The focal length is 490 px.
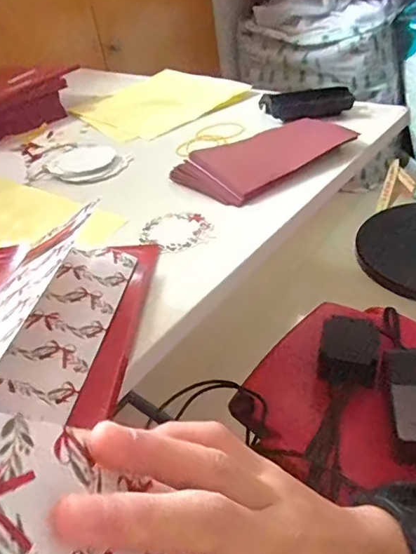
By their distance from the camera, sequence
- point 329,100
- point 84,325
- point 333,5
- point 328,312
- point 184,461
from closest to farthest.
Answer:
point 184,461
point 84,325
point 329,100
point 328,312
point 333,5

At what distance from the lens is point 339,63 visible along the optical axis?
4.401 ft

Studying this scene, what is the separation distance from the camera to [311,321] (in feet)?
2.409

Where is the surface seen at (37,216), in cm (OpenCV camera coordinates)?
(-17.5, -6.3, 50.7)

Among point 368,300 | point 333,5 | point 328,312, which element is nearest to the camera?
point 328,312

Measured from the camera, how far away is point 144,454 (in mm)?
157

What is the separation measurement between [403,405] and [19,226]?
1.522ft

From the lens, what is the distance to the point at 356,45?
1.291 meters

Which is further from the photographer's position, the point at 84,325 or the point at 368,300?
the point at 368,300

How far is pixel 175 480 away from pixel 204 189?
38.9 cm

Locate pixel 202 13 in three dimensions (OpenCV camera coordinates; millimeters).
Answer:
(-16, -779, 1424)

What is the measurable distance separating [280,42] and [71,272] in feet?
4.178

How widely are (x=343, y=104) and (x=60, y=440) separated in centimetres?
61.2

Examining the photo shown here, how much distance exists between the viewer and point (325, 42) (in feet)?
4.323

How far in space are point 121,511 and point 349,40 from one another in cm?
140.7

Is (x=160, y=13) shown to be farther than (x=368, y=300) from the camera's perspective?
Yes

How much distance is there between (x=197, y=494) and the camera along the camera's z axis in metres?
0.145

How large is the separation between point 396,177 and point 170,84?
3.072 feet

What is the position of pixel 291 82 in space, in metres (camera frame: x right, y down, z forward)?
(0.249, -0.580, 1.429)

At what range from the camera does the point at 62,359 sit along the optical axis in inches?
12.52

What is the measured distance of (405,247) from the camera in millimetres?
1219

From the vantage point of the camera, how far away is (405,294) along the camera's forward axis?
1.131 meters

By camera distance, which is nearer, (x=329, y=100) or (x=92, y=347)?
(x=92, y=347)
